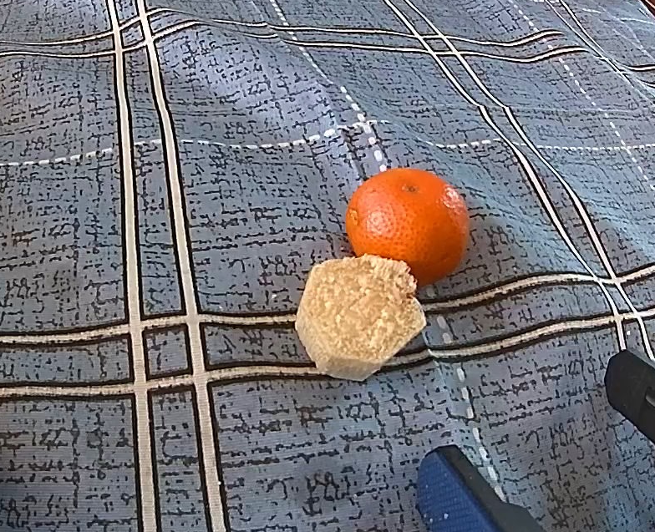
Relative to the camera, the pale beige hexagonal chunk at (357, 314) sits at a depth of 12 centimeters.
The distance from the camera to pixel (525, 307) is 15 centimeters.
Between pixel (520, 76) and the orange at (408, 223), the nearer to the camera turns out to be the orange at (408, 223).
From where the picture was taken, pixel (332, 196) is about 17 centimeters away.
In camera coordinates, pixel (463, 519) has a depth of 9 centimeters.
